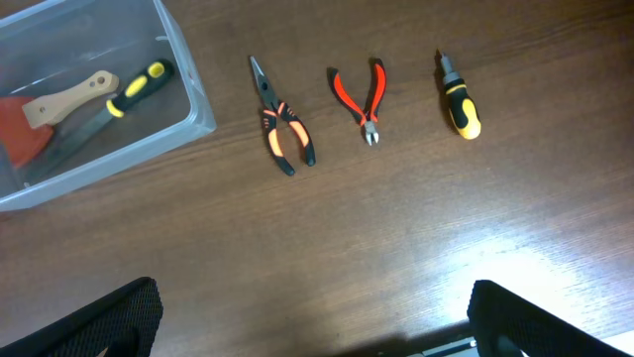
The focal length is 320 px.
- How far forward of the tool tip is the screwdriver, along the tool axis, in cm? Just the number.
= 32.7
